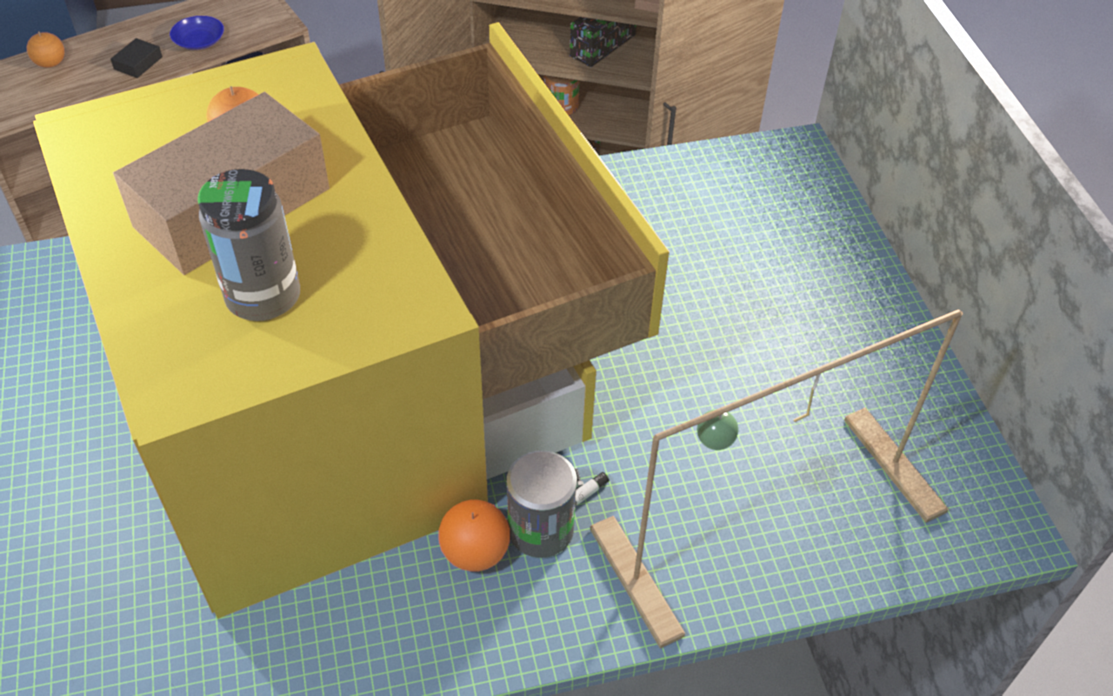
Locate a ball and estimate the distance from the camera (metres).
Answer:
(718,431), 1.100 metres

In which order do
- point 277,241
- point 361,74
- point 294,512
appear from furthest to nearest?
point 361,74 → point 294,512 → point 277,241

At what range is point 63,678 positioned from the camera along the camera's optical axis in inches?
47.54

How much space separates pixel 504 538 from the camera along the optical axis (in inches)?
49.70

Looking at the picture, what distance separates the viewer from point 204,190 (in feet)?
3.31

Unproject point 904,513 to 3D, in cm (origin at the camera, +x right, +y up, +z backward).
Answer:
(40.0, -19.0, -134.9)

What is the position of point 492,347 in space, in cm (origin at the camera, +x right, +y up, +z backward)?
(-6.4, 0.0, -117.2)

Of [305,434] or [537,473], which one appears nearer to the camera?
[305,434]

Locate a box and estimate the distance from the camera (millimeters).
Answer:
(212, 151), 1129 millimeters

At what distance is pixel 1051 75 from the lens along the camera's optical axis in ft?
11.09

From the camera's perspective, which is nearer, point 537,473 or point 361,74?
point 537,473

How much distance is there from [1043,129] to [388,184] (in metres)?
2.56

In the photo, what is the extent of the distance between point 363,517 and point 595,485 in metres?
0.27

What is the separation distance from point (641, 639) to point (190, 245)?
610 millimetres

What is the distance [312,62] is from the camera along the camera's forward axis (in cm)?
133.7

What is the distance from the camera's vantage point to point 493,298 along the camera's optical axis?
131.5 centimetres

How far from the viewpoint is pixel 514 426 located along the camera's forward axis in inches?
50.95

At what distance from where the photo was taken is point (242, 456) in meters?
1.07

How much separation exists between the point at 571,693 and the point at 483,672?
1016mm
